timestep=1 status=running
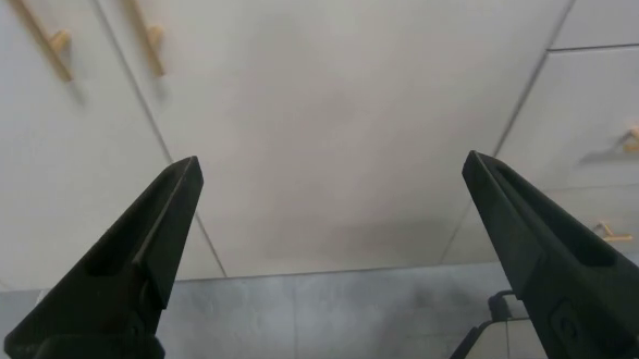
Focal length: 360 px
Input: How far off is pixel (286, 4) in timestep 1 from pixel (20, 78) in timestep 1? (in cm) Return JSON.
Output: {"value_cm": 27.4}
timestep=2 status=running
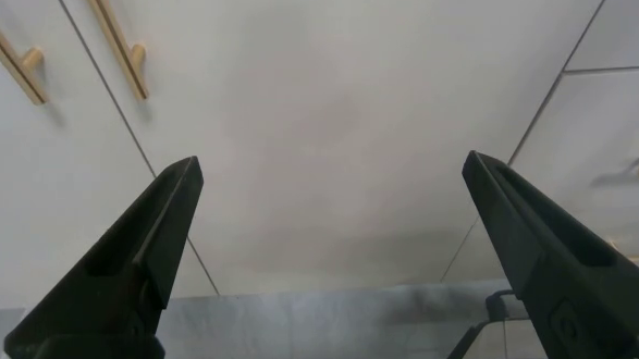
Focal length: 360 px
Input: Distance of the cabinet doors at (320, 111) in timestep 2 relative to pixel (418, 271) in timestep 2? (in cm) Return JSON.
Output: {"value_cm": 43.5}
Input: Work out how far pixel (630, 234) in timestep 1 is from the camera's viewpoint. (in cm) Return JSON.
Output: {"value_cm": 70.1}
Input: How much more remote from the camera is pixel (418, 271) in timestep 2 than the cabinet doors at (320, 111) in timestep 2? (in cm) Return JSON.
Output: {"value_cm": 31.6}
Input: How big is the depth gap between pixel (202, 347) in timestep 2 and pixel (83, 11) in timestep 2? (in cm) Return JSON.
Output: {"value_cm": 48.7}
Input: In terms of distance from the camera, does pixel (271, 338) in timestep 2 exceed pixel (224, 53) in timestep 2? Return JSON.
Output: {"value": true}
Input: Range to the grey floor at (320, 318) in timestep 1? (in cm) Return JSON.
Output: {"value_cm": 77.1}
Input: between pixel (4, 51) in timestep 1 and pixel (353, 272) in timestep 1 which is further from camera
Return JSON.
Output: {"value": "pixel (353, 272) in timestep 1"}
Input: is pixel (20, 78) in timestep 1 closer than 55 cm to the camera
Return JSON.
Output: {"value": true}
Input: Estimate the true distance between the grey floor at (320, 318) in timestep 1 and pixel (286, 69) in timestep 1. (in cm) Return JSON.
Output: {"value_cm": 58.9}
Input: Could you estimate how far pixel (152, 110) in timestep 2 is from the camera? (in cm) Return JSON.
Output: {"value_cm": 32.9}
